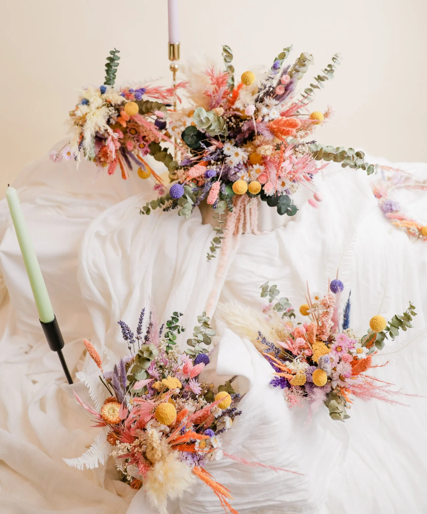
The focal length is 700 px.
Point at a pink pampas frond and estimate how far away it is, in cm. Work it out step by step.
Pixel: (260, 464)
Opposite edges: (224, 455), (303, 475)
Apparent size = sqrt((303 - 224)^2 + (475 - 455)^2) = 81 px
True size ≈ 12.9 cm
Depth = focal length * true size / apparent size = 700 * 12.9 / 81 = 111.5 cm
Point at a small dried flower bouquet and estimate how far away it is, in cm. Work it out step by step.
Pixel: (328, 352)
Opposite edges: (261, 335), (398, 392)
Apparent size = sqrt((398 - 261)^2 + (392 - 335)^2) = 148 px
True size ≈ 24.4 cm
Depth = focal length * true size / apparent size = 700 * 24.4 / 148 = 115.4 cm
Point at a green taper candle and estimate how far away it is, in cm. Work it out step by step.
Pixel: (30, 258)
Opposite edges: (9, 186), (48, 321)
Apparent size = sqrt((48 - 9)^2 + (321 - 186)^2) = 141 px
True size ≈ 21.7 cm
Depth = focal length * true size / apparent size = 700 * 21.7 / 141 = 107.7 cm
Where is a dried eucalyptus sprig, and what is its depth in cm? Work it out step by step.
Pixel: (341, 156)
Opposite edges: (308, 147), (375, 166)
Apparent size = sqrt((375 - 308)^2 + (166 - 147)^2) = 70 px
True size ≈ 13.3 cm
Depth = focal length * true size / apparent size = 700 * 13.3 / 70 = 133.0 cm
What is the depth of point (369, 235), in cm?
139.9
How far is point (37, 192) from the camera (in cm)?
157.0
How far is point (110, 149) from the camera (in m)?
1.40
